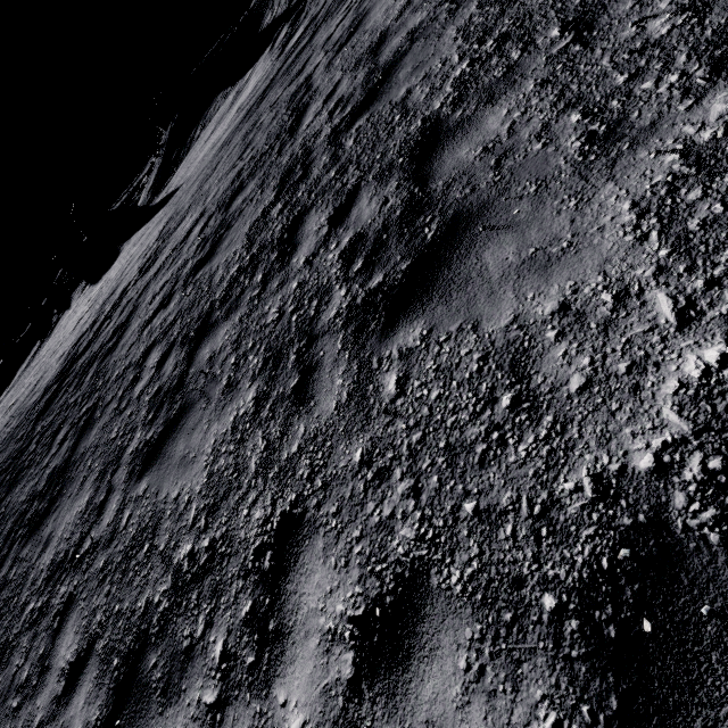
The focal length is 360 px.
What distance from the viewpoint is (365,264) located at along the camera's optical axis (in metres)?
3.61

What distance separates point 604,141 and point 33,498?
10.9m

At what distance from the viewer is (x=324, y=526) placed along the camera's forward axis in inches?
98.7

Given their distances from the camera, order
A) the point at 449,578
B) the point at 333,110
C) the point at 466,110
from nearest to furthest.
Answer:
the point at 449,578, the point at 466,110, the point at 333,110

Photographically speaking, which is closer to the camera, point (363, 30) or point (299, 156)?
point (299, 156)

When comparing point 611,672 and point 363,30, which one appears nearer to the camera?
point 611,672

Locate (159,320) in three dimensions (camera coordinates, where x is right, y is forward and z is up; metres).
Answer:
(-4.20, 7.50, 0.90)

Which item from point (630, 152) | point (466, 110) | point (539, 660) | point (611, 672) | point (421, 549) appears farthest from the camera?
point (466, 110)

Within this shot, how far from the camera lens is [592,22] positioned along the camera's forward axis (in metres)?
3.04

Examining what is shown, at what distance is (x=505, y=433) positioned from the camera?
6.56 ft

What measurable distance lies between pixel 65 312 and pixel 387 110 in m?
40.8

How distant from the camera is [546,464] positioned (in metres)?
1.80

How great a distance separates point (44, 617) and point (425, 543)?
5989 mm

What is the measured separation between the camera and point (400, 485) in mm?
2273

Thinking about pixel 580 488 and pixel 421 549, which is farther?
pixel 421 549

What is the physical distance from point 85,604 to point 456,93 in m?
7.20

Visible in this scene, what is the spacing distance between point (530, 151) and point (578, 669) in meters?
3.21

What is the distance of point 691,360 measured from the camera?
1.62m

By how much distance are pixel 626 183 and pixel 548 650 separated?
8.25 feet

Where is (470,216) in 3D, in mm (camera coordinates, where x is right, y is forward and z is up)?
(862, 2949, 1194)

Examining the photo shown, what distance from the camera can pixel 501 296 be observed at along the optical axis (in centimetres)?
242

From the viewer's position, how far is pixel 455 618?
1.76 m

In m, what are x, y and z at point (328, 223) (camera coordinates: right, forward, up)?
(-0.45, 4.52, 1.75)
